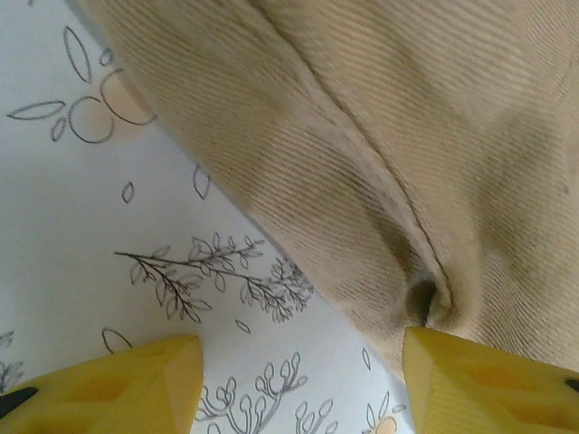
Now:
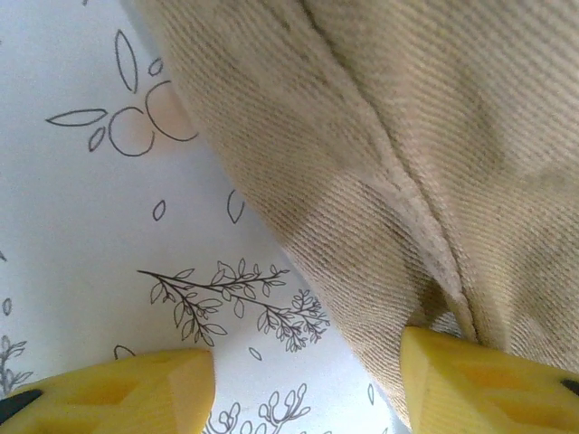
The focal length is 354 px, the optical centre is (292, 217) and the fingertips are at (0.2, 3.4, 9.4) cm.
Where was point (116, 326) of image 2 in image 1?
[100, 310]
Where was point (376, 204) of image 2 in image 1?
[327, 153]
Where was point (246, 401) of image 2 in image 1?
[241, 375]
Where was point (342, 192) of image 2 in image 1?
[293, 144]
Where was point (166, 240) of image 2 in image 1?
[138, 220]
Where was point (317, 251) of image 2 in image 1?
[280, 208]
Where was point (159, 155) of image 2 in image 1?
[121, 140]
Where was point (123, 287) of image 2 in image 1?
[103, 270]
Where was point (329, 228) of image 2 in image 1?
[287, 183]
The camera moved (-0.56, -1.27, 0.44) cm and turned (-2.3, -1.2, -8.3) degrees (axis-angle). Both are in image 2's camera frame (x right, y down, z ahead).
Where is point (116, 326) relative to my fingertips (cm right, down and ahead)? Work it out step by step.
In image 1: (100, 310)
Lens distortion: small
Corrected for the turn = (100, 310) rotated by (2.3, 1.2, 8.3) degrees = (101, 267)
Shift in y = 267 - 326 = -59 px
Pixels from centre = 267 - 217 = 50 px
Depth = (focal length * move down - pixels from centre * move ahead) / shift = (354 * (-1.27) - 50 * 0.44) / (-59) = (-449.58 - 22) / (-59) = -471.58 / (-59) = 8.0 cm
Right of the camera = (x - centre x) * depth / focal length = (116 - 292) * 8.0 / 354 = -4.0 cm
Down from the camera = (y - centre y) * depth / focal length = (326 - 217) * 8.0 / 354 = 2.5 cm
Offset = (right, down, depth) - fingertips = (-4.0, 2.5, 8.0) - (0.2, 3.4, 9.4) = (-4.2, -0.9, -1.4) cm
Between the fingers? maybe
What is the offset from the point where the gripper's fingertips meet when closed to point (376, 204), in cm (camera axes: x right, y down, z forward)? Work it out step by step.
In image 1: (327, 153)
Lens distortion: small
Corrected for the turn = (327, 153) rotated by (2.3, 1.2, 8.3) degrees = (345, 144)
Shift in y = 144 - 204 = -60 px
Pixels from centre = 144 - 217 = -73 px
Depth = (focal length * move down - pixels from centre * move ahead) / shift = (354 * (-1.27) - (-73) * 0.44) / (-60) = (-449.58 - (-32.12)) / (-60) = -417.46 / (-60) = 7.0 cm
Right of the camera = (x - centre x) * depth / focal length = (376 - 292) * 7.0 / 354 = 1.7 cm
Down from the camera = (y - centre y) * depth / focal length = (204 - 217) * 7.0 / 354 = -0.3 cm
Offset = (right, down, depth) - fingertips = (1.7, -0.3, 7.0) - (0.2, 3.4, 9.4) = (1.5, -3.7, -2.4) cm
Between the fingers? no
